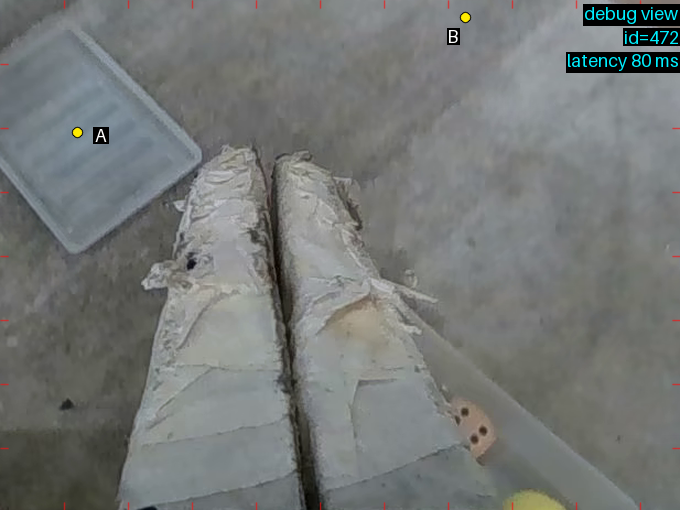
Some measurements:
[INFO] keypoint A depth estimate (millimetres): 768
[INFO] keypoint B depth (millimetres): 893
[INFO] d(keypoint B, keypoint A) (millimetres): 491
